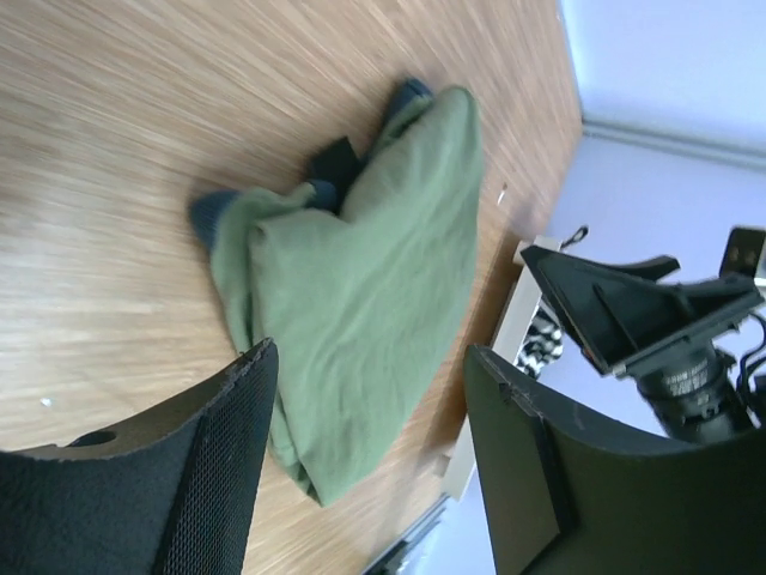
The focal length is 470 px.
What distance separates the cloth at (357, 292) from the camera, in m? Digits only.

0.271

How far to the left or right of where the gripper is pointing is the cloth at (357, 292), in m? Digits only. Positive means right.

-0.011

